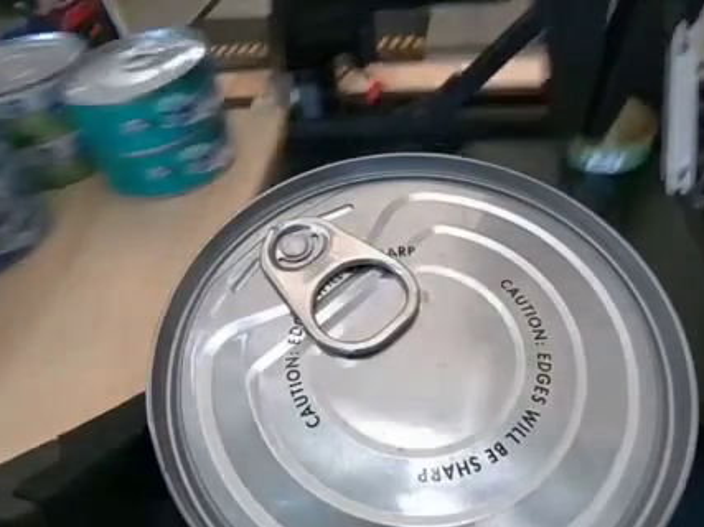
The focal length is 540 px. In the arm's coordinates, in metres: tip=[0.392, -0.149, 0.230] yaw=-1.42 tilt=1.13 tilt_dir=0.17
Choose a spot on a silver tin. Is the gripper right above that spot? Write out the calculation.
Silver tin: pixel (422, 379)
Where the gripper would land: (409, 394)
Gap right in the image ≈ 0.001 m
Gap up in the image ≈ -0.011 m (measured parallel to the ground, though from here the point appears above the landing spot)
Image right, in the arm's axes = (cos(yaw), sin(yaw)) = (cos(-1.42), sin(-1.42)) = (0.150, -0.989)
Image up, in the arm's axes = (-sin(yaw), cos(yaw)) = (0.989, 0.150)
Move = gap right × image right + gap up × image up = 0.001 × (0.150, -0.989) + (-0.011) × (0.989, 0.150) = (-0.011, -0.003) m
Target = tip + move = (0.392, -0.149) + (-0.011, -0.003) = (0.381, -0.152) m
Distance to move = √((-0.011)² + (-0.003)²) = 0.011 m
Lined up (within 0.02 m)? 0.011 < 0.02, so yes
